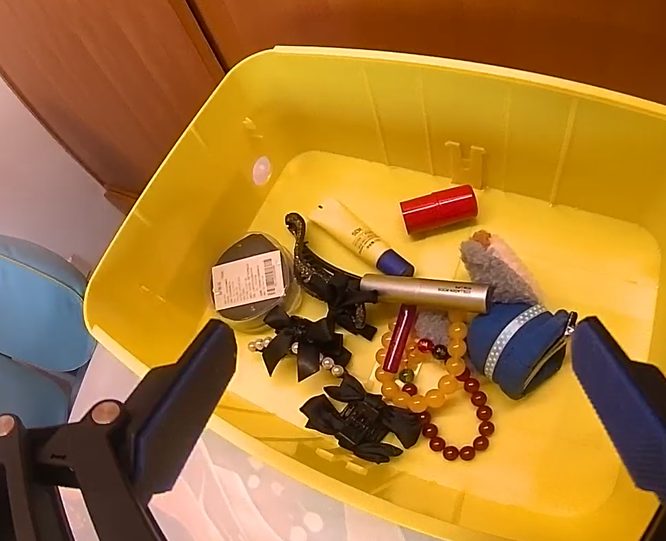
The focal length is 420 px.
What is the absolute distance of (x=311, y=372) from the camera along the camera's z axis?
0.261 metres

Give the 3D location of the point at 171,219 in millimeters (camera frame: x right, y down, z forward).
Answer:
(-114, -32, 278)

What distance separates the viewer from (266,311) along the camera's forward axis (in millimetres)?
296

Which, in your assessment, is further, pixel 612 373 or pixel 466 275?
pixel 466 275

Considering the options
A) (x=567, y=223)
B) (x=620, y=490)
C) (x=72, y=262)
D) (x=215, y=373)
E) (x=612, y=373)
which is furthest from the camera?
(x=72, y=262)

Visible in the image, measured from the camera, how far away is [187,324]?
0.322 m

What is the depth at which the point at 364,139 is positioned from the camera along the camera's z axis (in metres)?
0.329

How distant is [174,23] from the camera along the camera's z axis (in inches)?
14.07

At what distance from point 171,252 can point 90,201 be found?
39.01 inches

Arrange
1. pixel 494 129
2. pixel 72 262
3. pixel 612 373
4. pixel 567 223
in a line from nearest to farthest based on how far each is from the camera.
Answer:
pixel 612 373
pixel 494 129
pixel 567 223
pixel 72 262

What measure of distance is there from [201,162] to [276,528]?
26.5 cm

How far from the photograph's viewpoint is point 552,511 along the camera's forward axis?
20.5cm

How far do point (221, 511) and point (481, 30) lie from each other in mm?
418

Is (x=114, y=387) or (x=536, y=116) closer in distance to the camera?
(x=536, y=116)

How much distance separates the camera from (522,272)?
0.732ft

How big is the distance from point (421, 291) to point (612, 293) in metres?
0.140

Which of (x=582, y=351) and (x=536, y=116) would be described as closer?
(x=582, y=351)

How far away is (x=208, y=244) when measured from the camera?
0.322 m

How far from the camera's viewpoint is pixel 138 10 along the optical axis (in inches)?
13.97

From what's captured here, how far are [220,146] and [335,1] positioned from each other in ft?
0.513

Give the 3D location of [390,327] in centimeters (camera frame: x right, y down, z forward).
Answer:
(3.8, 3.9, 28.0)

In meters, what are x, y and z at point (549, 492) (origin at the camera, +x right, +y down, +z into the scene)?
(0.125, 0.146, 0.211)

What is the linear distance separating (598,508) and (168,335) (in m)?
0.317
